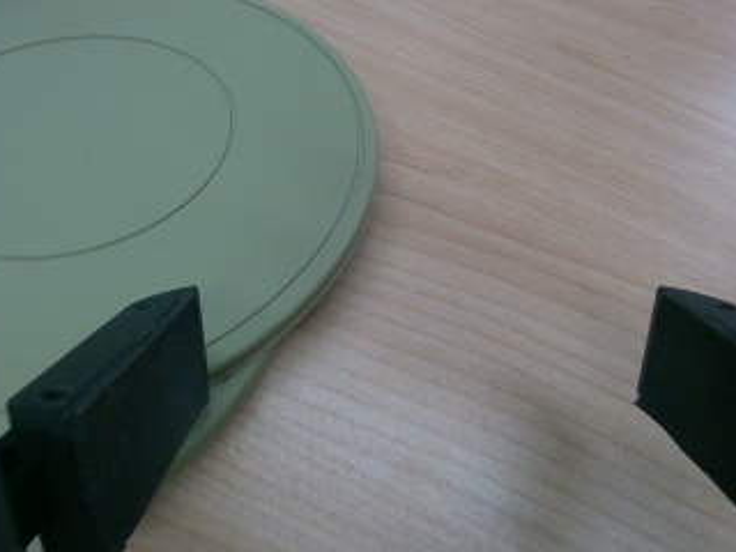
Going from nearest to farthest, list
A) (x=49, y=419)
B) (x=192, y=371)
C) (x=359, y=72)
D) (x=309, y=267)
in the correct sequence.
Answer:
(x=49, y=419) < (x=192, y=371) < (x=309, y=267) < (x=359, y=72)

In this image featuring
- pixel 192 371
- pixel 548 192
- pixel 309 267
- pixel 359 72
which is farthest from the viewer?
pixel 359 72

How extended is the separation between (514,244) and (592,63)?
101 mm

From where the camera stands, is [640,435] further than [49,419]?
Yes

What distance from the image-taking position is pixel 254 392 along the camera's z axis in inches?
4.58

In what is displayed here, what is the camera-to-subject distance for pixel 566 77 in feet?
0.612

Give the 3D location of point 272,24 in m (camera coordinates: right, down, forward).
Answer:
(-0.030, -0.081, 0.160)

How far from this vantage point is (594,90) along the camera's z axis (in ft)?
0.603

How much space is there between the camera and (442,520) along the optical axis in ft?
0.343

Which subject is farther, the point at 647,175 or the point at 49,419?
the point at 647,175

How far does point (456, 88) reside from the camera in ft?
0.584

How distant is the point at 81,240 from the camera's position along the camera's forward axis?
101 millimetres

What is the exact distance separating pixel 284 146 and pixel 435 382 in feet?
0.223

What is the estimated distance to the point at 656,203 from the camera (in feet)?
0.509

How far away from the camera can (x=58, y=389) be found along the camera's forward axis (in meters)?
0.060

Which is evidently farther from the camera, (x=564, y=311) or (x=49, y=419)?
(x=564, y=311)

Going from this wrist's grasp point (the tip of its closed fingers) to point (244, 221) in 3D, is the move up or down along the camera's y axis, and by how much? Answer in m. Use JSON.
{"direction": "up", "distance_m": 0.018}

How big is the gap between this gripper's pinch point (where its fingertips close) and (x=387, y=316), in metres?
0.018

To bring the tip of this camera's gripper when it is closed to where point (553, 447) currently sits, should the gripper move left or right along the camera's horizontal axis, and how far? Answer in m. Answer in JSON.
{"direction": "right", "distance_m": 0.031}

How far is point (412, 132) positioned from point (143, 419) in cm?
12.5

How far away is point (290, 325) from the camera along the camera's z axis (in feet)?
0.361

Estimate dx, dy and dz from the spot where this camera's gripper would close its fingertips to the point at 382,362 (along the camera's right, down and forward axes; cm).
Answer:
(-0.8, 1.5, 1.0)

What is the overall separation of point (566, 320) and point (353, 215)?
64 millimetres

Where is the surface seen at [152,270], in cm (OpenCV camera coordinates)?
(-4.2, -0.1, 9.9)

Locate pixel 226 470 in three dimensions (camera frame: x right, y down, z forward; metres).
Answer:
(-0.030, 0.042, 0.107)

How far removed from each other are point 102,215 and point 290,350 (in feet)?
0.166

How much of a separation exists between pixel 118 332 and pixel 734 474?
0.297 ft
